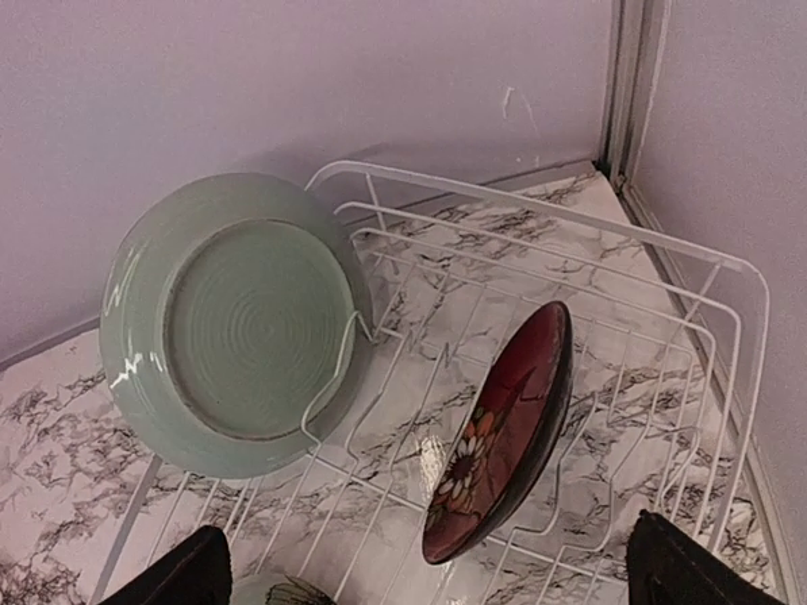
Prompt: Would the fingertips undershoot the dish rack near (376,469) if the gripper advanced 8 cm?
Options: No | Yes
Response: Yes

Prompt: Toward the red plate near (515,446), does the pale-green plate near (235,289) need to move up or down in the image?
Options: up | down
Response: down

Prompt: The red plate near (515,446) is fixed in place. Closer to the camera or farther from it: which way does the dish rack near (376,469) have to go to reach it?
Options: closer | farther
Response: closer

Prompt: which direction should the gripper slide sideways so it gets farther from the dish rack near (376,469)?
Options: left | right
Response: right

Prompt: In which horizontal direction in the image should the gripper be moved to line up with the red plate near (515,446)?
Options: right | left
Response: right

